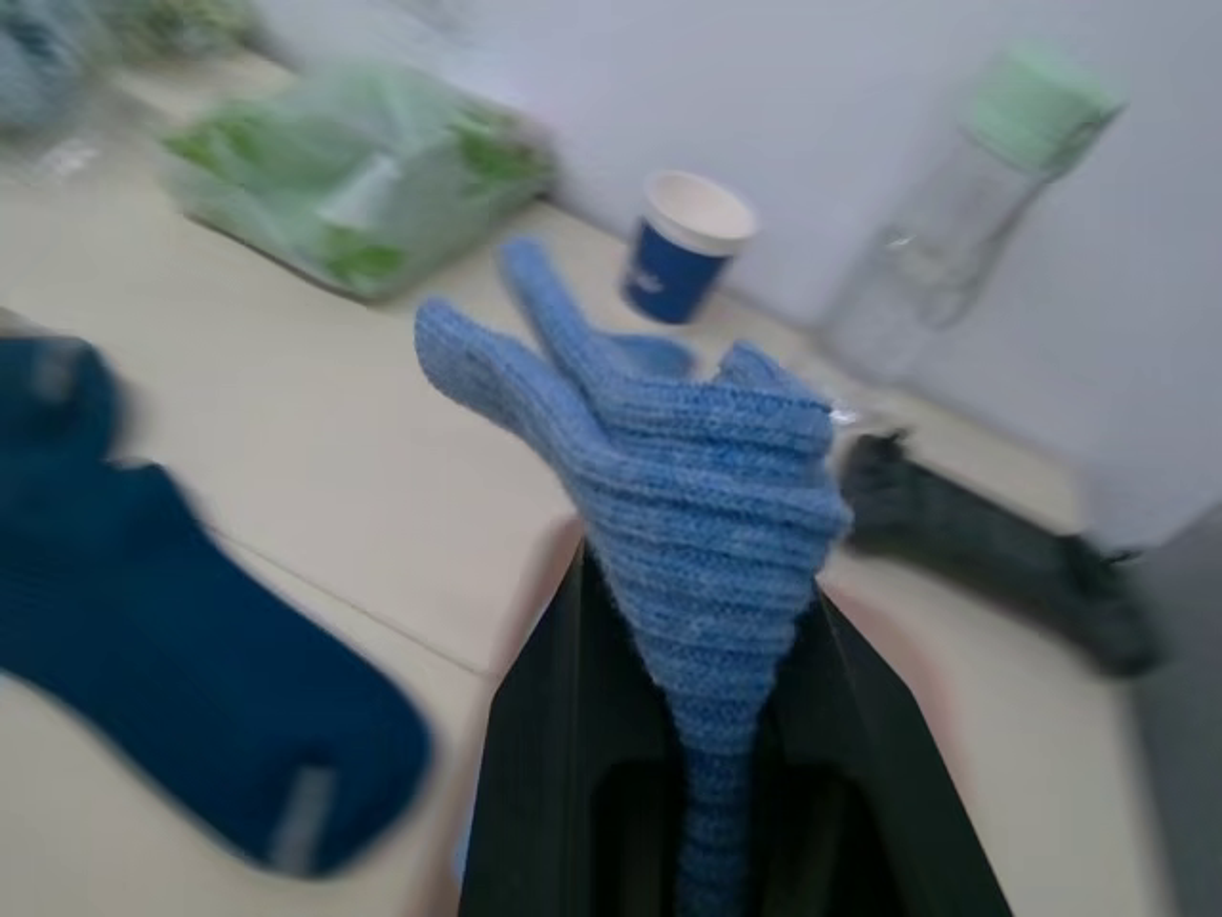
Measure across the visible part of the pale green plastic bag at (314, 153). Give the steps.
Real span ~ 17.6 cm
Edge pixels: (215, 110), (489, 230)
Span in pixels = sqrt((489 - 215)**2 + (230 - 110)**2) = 299 px
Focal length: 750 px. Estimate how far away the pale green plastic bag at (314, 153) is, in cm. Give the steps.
Distance from the camera = focal length * real span / span in pixels = 750 * 17.6 / 299 = 44.1 cm
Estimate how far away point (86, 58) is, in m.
0.448
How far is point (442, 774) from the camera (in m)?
0.282
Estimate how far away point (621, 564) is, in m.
0.067
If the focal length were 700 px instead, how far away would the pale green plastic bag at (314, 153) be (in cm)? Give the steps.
Distance from the camera = focal length * real span / span in pixels = 700 * 17.6 / 299 = 41.2 cm
